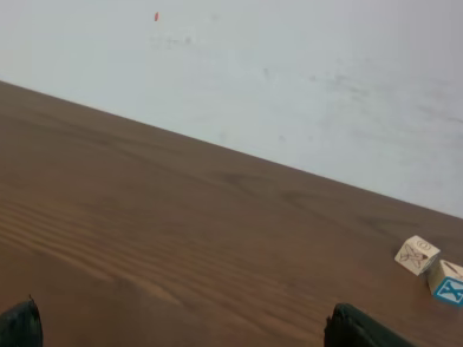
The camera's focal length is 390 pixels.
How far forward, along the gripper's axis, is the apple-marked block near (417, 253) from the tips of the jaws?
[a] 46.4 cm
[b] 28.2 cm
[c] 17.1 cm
[b]
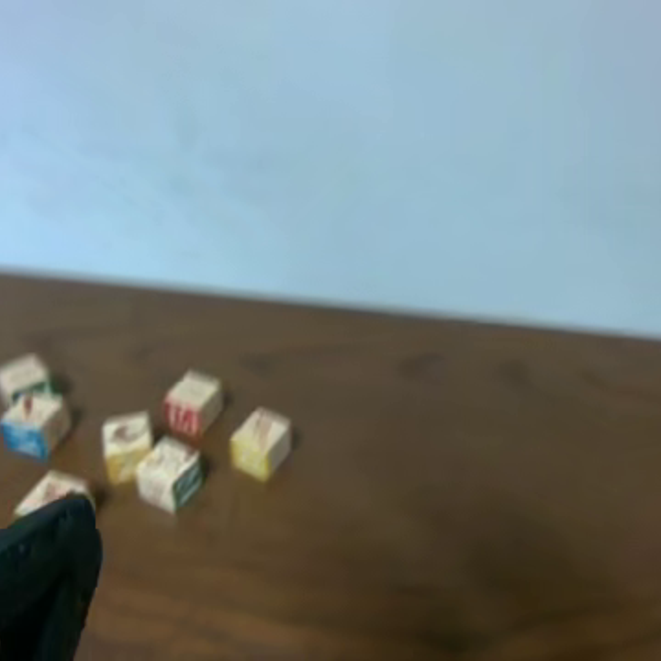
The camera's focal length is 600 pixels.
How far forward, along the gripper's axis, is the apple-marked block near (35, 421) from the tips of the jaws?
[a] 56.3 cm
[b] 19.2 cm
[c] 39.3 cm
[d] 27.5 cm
[d]
